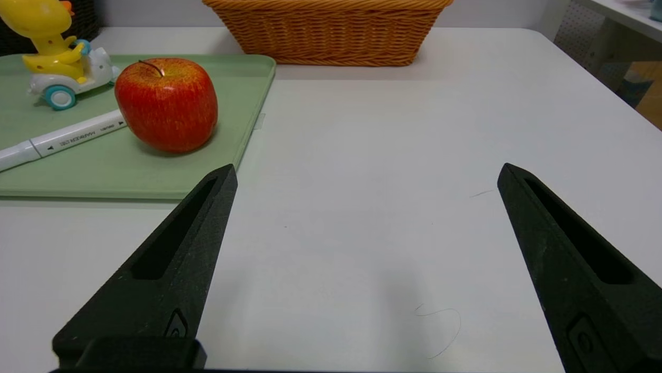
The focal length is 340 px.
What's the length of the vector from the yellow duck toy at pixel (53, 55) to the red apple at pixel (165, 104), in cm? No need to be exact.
20 cm

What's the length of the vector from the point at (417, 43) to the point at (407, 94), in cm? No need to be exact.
8 cm

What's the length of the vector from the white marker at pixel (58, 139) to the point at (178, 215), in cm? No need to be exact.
31 cm

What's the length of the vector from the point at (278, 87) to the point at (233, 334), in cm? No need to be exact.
30 cm

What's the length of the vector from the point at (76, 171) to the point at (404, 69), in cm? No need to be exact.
38 cm

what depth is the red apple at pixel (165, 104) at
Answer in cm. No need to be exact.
27 cm

